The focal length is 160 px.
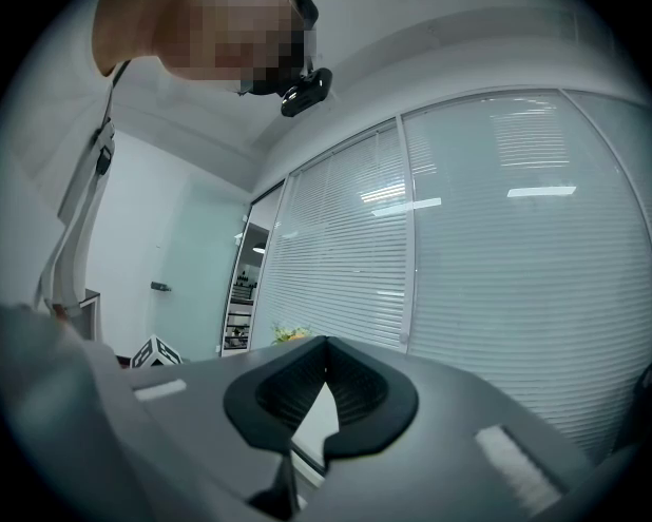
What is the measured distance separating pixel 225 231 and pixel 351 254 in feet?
6.04

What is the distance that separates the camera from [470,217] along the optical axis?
0.43 m

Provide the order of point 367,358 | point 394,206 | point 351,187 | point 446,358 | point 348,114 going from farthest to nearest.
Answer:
point 348,114 → point 351,187 → point 394,206 → point 446,358 → point 367,358

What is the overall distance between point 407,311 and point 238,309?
2.37 meters

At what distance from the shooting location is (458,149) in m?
0.48

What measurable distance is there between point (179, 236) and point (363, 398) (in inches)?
87.46

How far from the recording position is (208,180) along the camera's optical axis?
1.67m

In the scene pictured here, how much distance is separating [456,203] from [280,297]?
1.06 m

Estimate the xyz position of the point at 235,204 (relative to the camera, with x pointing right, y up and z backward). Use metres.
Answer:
(-1.241, 0.783, -1.952)

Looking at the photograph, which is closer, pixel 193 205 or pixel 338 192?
pixel 338 192

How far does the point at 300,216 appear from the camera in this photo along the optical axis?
1.14m

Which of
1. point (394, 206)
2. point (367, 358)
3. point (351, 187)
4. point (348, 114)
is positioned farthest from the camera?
point (348, 114)

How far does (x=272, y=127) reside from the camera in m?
1.86

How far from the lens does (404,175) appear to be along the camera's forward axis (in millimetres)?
635

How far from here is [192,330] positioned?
1488 millimetres

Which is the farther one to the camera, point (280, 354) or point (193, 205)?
point (193, 205)

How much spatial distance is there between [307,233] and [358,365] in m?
0.98

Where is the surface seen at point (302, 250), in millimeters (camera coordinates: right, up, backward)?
(-152, 68, -1007)

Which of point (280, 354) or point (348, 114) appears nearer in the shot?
point (280, 354)

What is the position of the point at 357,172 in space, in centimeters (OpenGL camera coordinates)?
(18.7, 53.2, -87.4)

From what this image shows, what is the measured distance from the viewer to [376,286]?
2.034 feet

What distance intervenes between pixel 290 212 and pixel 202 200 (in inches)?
53.65

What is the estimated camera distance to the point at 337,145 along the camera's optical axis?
1.06 metres
